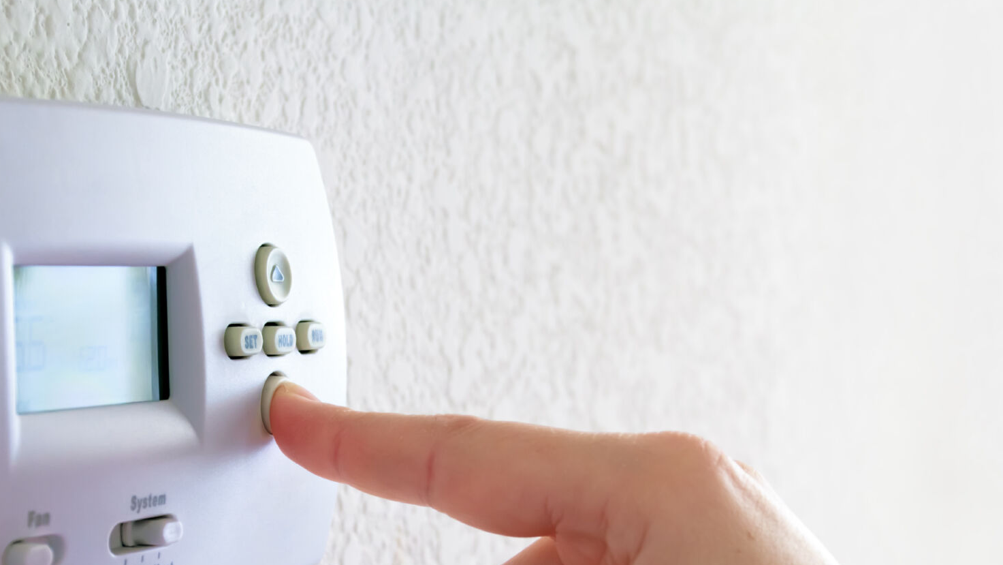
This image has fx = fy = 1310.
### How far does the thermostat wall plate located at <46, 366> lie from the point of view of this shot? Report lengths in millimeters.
245 millimeters

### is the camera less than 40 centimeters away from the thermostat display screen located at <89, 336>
yes

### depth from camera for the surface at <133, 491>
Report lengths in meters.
0.25 meters

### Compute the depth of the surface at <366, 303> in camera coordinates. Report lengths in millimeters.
333 millimeters

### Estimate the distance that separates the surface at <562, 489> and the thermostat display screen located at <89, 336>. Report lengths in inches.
4 inches

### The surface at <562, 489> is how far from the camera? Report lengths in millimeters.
245 millimeters

